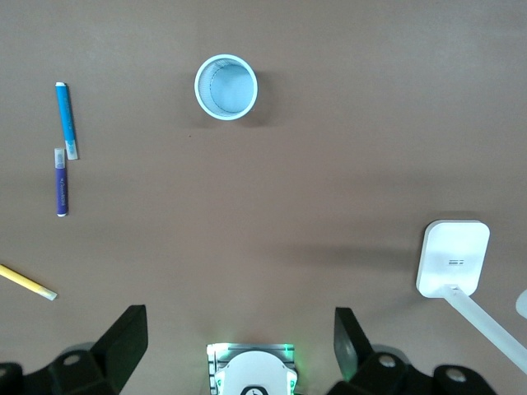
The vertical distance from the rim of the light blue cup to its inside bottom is 94 millimeters.
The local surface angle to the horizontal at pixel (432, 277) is 2 deg.
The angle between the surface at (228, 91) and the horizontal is 1 deg.
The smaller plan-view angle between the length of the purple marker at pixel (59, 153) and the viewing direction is 5 deg.
